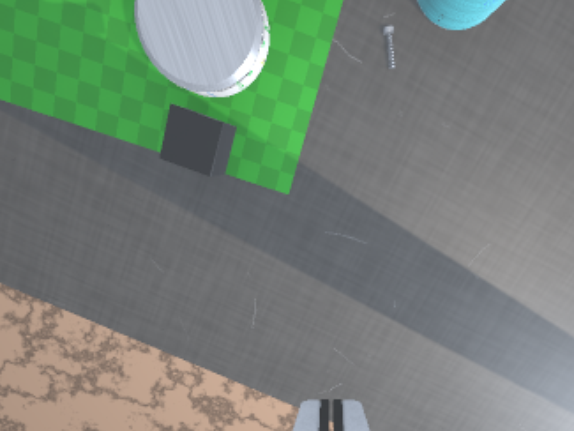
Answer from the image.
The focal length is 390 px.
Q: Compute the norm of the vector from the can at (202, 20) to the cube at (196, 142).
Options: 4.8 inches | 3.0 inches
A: 3.0 inches
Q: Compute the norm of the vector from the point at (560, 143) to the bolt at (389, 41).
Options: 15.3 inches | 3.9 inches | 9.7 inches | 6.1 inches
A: 6.1 inches
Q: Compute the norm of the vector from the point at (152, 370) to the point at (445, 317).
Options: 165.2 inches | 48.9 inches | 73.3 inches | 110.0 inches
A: 48.9 inches
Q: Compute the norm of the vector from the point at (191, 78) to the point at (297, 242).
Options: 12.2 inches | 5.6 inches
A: 5.6 inches
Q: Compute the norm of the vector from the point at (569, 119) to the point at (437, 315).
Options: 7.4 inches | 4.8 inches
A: 7.4 inches
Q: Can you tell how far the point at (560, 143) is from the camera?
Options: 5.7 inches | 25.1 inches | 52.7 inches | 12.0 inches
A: 12.0 inches
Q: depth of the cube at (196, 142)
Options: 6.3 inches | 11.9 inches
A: 11.9 inches
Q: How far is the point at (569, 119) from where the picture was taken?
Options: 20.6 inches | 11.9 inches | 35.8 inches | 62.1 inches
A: 11.9 inches
